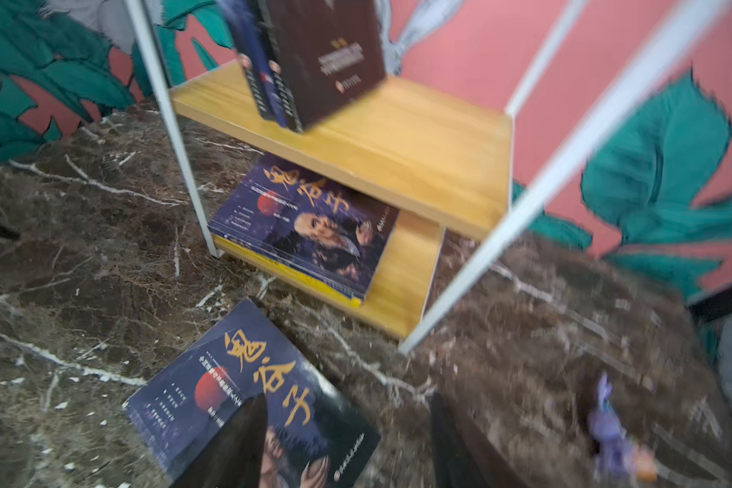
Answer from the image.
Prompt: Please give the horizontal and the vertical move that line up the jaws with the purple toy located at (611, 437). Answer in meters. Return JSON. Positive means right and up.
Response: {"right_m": 0.289, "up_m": -0.214}

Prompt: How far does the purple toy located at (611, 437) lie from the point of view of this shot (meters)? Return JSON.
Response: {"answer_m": 0.299}

